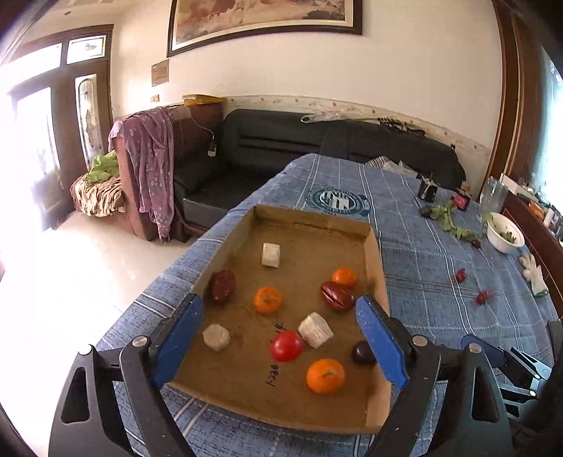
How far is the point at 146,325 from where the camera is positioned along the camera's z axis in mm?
198

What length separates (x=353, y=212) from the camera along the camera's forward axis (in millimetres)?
445

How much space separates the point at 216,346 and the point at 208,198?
45.20 inches

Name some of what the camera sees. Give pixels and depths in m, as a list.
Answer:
- cardboard tray (374, 253): 0.295 m
- dark plum-like fruit (362, 353): 0.181 m
- cherry tomato (287, 346): 0.179 m

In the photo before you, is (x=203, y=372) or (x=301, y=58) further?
(x=301, y=58)

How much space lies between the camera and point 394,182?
0.618 meters

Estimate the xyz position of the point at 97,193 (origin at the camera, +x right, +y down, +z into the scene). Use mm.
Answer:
(-1598, -372, 1374)

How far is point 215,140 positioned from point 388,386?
1.785 metres

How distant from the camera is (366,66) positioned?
110.3 cm

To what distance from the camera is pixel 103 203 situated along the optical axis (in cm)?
136.3

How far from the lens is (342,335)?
215 mm

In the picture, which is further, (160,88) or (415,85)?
(160,88)

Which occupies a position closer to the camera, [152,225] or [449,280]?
[449,280]

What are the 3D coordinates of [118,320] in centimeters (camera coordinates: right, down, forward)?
(-20.0, 10.5, 19.7)

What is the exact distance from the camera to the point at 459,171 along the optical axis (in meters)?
1.031

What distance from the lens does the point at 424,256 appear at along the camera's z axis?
331 millimetres

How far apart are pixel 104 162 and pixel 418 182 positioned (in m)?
2.479

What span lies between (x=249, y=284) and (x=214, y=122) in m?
1.692
